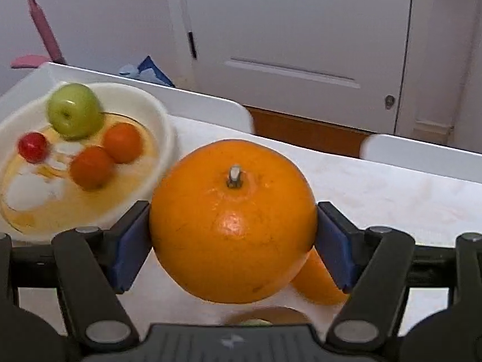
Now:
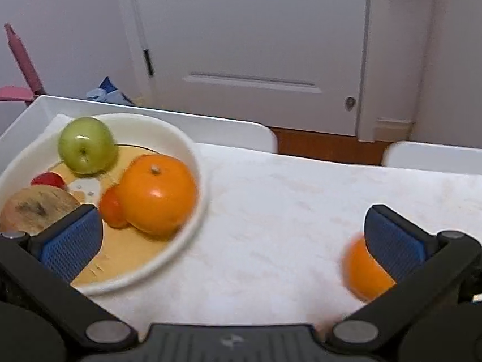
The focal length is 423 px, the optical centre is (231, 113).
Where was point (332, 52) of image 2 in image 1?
[373, 48]
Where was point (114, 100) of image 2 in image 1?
[143, 77]
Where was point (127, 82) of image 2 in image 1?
[168, 62]
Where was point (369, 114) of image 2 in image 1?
[407, 115]
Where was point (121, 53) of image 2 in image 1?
[164, 34]
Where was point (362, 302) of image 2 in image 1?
[300, 298]
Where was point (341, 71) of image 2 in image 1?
[381, 67]
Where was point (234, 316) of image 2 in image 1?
[167, 289]
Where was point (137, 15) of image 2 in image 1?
out of view
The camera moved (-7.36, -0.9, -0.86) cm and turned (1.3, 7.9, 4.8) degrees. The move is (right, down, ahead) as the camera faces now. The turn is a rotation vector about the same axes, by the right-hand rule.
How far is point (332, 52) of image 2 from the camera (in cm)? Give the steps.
Same point in image 1: (373, 48)
Lens distortion: too large to triangulate
Estimated depth ≈ 128.6 cm
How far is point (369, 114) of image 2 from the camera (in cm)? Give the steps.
Same point in image 1: (407, 115)
Lens distortion: too large to triangulate
Estimated depth ≈ 138.7 cm
